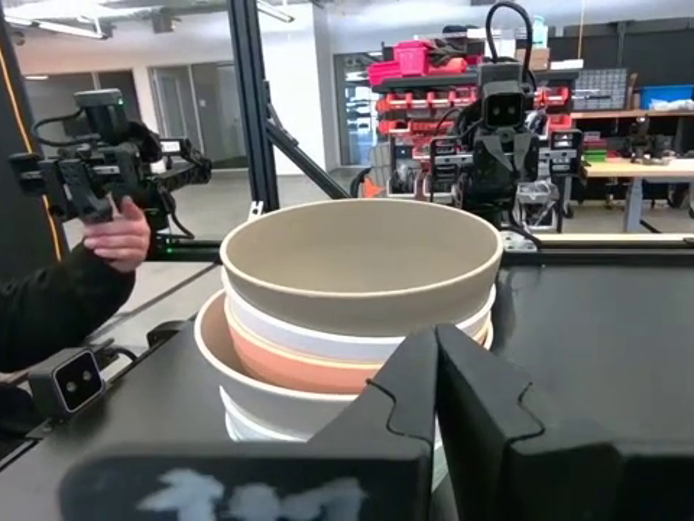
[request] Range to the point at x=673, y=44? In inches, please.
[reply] 136.4 in from the camera.
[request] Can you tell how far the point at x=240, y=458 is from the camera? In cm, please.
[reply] 3.5 cm, roughly.
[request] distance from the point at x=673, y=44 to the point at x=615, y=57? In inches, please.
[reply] Looks like 16.7 in.
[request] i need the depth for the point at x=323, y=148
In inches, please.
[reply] Around 201.7 in.
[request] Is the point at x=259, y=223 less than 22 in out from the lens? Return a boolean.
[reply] true
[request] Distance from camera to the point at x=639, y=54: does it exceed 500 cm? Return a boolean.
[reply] false
